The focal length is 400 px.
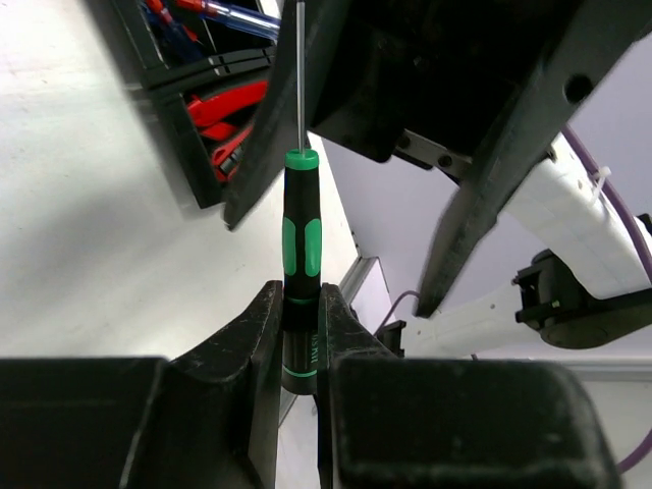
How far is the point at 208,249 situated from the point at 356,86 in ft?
1.046

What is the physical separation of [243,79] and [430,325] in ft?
1.276

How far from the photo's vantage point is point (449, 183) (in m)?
0.764

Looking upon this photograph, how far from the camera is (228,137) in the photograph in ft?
1.416

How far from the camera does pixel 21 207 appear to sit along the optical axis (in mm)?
282

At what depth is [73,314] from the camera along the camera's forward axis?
304 mm

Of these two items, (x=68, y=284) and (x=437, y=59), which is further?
(x=68, y=284)

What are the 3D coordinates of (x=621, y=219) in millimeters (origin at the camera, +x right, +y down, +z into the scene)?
(245, -23, 319)

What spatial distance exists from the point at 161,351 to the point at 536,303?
381 mm

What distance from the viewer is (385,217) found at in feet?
2.769

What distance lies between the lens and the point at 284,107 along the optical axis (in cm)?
12.2

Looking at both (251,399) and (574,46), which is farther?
(574,46)

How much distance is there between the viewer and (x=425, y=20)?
14.1 cm

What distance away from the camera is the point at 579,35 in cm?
11.5

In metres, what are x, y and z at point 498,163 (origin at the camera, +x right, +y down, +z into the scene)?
(0.054, -0.025, 0.119)

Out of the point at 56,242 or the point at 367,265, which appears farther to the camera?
the point at 367,265

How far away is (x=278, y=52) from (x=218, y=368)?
9.6cm
